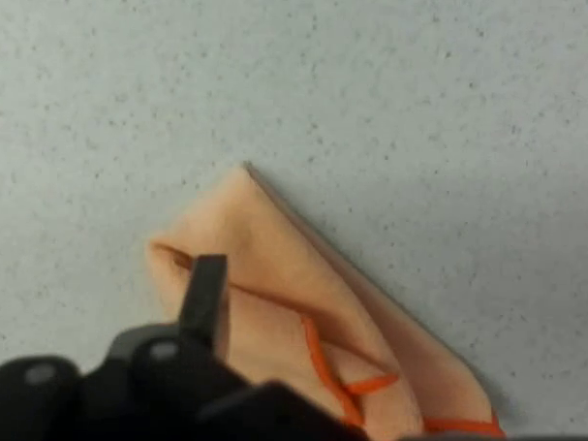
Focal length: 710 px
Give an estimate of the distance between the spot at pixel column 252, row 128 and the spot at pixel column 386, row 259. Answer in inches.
~3.8 in
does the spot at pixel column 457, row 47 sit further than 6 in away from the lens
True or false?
true
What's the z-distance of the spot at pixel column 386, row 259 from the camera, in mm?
~368 mm
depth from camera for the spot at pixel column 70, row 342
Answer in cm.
~38.5 cm
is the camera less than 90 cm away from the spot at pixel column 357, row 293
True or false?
true
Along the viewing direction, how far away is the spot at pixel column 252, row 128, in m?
~0.343 m
